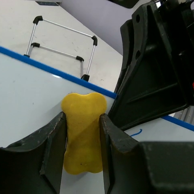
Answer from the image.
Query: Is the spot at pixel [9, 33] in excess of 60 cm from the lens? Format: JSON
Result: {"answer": false}
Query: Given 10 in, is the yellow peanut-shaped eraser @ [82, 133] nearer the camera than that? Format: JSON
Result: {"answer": true}
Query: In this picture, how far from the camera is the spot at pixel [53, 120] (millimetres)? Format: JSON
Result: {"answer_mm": 119}
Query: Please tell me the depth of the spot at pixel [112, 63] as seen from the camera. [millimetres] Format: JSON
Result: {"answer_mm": 567}
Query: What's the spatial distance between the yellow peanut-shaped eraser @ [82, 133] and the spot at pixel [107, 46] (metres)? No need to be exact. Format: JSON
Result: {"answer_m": 0.56}
